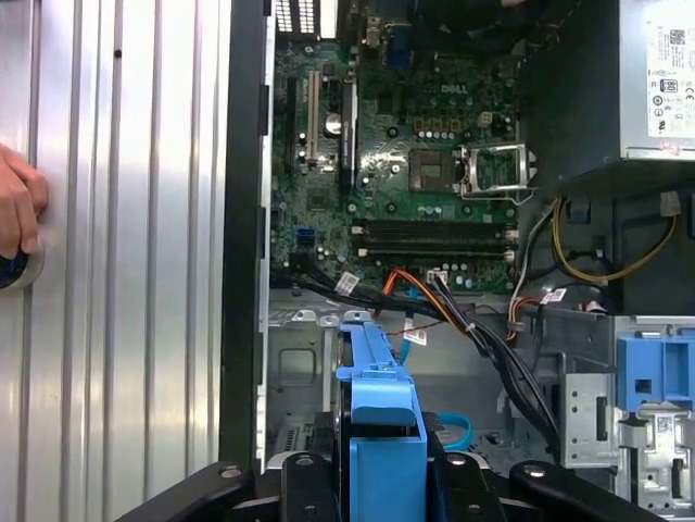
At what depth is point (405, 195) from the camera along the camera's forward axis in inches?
16.62

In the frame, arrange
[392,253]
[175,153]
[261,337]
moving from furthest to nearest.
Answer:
[175,153]
[392,253]
[261,337]

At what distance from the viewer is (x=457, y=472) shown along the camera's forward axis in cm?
11.3

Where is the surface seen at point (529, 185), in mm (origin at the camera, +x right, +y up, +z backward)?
(174, 77, -405)

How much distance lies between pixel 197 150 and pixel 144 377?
0.23 meters

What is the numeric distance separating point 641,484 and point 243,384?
0.872 feet

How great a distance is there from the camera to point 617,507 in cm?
9.9

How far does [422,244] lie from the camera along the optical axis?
1.345 ft

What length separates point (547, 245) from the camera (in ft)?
1.43

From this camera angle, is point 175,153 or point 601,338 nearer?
point 601,338

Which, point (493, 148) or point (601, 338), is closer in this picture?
point (601, 338)

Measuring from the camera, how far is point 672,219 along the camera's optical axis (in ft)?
1.18

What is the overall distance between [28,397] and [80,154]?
243mm

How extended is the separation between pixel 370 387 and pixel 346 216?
299mm

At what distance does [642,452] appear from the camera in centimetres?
27.8

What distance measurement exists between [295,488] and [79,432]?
412 mm

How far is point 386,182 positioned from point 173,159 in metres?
0.21

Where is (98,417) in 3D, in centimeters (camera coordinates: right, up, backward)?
(-24.2, -14.6, -41.7)

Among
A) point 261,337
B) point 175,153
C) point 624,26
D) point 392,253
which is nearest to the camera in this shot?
point 261,337

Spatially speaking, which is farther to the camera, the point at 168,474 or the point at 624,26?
the point at 168,474

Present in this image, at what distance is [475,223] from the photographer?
0.42 metres

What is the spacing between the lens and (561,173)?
1.181ft

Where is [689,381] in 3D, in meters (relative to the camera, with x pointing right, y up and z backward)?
(0.217, -0.072, -0.269)
